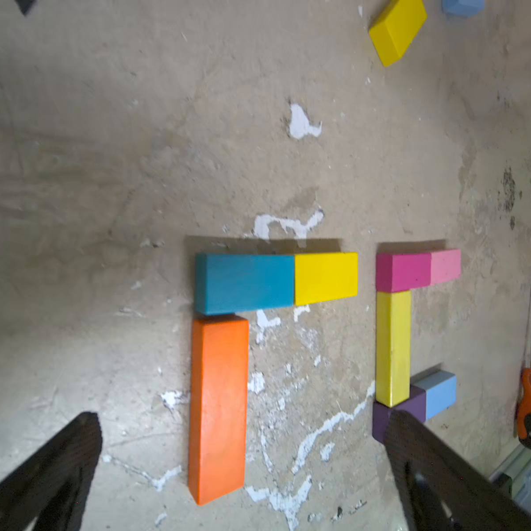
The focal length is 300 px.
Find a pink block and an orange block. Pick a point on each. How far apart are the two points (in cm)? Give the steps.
Pink block: at (402, 271), depth ≈ 24.7 cm
Orange block: at (220, 334), depth ≈ 15.7 cm
Offset across the image ≈ 14.6 cm
Depth offset = 24.7 − 15.7 = 9.0 cm
Distance = √(offset across the image² + depth offset²) = √(14.6² + 9.0²) = 17.2 cm
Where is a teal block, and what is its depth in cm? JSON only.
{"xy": [240, 282], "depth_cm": 16.2}
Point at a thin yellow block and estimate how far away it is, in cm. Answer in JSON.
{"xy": [394, 303], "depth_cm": 24.4}
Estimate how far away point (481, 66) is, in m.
0.349
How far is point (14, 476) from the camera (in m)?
0.068
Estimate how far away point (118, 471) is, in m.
0.146
